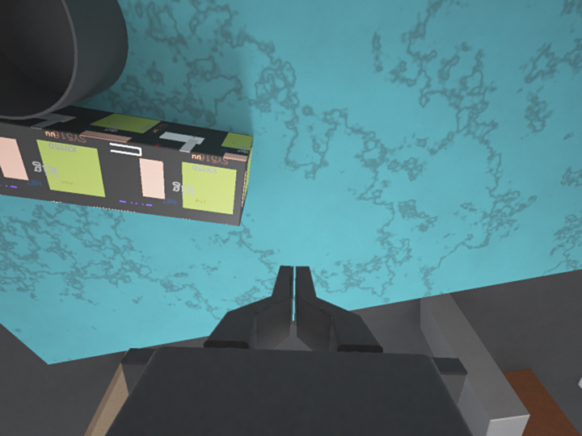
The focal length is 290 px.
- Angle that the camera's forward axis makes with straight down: 32 degrees
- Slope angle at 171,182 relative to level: 0 degrees
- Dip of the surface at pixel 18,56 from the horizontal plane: 0 degrees
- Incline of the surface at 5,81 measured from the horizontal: 87 degrees
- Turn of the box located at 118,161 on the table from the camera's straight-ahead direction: 77 degrees
